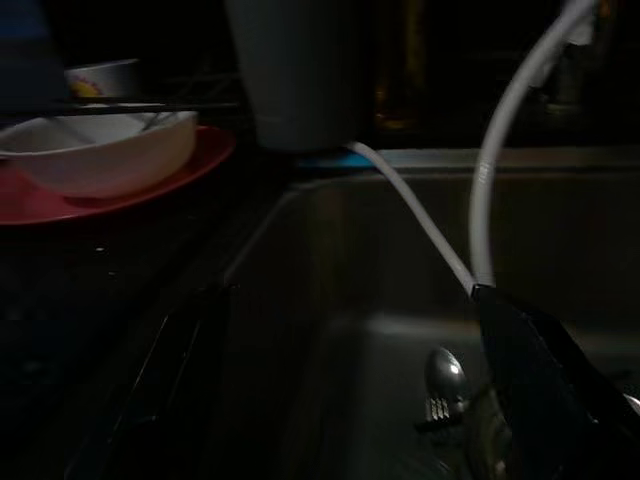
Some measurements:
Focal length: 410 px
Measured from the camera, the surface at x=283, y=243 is 0.353 m away.
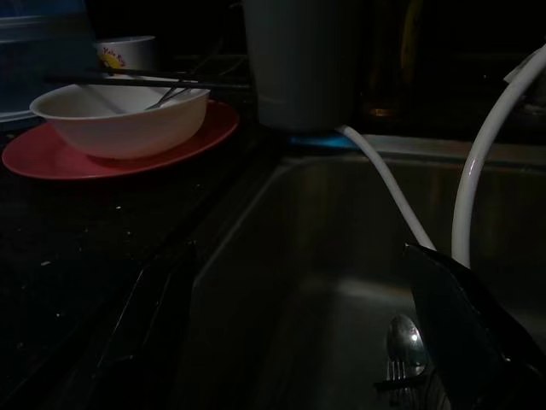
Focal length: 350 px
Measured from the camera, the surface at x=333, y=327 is 0.405 m away.
